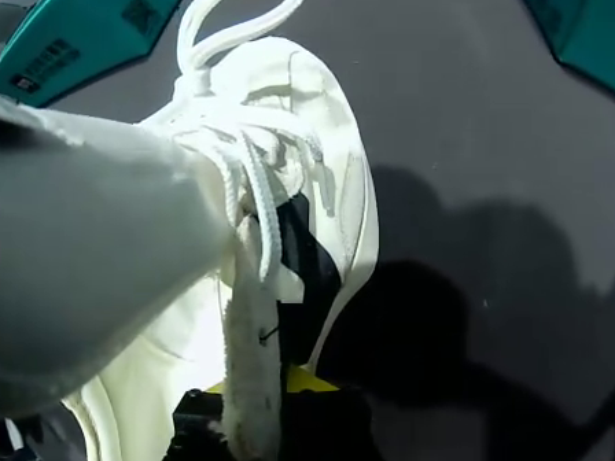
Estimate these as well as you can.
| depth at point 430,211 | 0.152 m |
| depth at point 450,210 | 0.149 m |
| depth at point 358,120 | 0.172 m |
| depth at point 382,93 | 0.171 m |
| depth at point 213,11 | 0.237 m |
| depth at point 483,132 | 0.151 m |
